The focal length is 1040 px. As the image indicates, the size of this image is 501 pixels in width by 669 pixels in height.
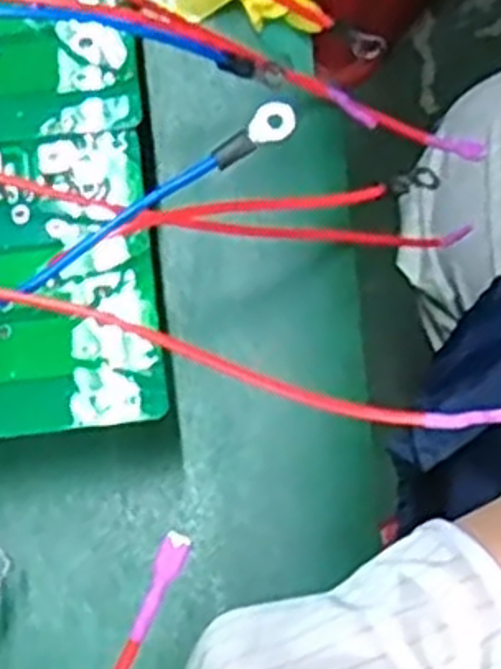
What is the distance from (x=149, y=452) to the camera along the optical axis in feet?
1.308

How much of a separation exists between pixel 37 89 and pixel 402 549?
212 mm

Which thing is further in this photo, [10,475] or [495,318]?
[495,318]

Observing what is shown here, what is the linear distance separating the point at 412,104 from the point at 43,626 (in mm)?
986

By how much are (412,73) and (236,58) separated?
0.897 m

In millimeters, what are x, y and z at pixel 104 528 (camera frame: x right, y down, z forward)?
(-56, 74, 390)

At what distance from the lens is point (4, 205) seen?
14.47 inches

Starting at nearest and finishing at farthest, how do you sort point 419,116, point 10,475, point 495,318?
point 10,475 → point 495,318 → point 419,116

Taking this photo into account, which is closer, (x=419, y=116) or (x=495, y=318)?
(x=495, y=318)

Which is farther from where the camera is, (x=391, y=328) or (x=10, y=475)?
(x=391, y=328)

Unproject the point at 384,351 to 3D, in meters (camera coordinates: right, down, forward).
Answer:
(0.096, 0.014, 0.768)

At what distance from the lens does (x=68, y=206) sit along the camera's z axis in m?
0.370

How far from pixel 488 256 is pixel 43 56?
36.0cm

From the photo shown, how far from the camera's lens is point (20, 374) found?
351 mm

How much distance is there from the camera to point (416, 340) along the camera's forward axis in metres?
0.759

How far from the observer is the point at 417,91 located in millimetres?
1250

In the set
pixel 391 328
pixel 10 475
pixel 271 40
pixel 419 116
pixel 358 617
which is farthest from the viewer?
pixel 419 116

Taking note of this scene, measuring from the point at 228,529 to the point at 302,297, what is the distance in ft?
0.321

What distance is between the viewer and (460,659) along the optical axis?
1.087 feet

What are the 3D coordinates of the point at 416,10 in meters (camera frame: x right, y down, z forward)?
(0.176, -0.348, 1.178)

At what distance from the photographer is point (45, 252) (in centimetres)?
36.6

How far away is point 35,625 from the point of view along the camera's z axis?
377 mm

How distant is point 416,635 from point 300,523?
2.91 inches
